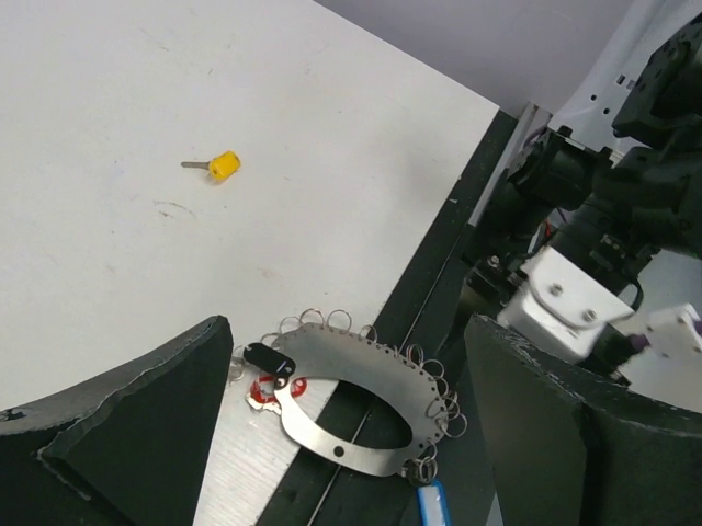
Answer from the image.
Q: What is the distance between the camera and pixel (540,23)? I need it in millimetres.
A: Roughly 726 mm.
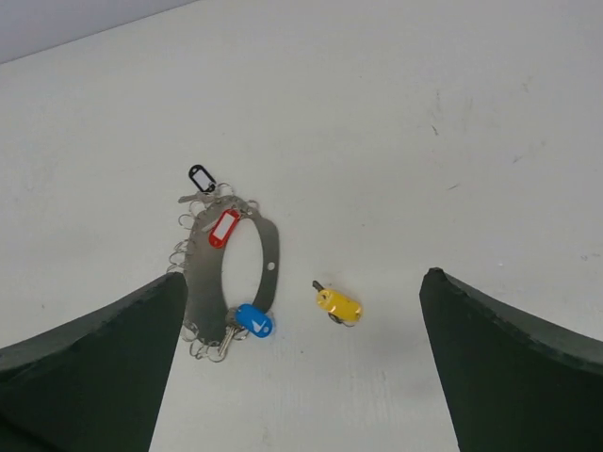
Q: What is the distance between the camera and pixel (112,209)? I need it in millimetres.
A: Roughly 539 mm.
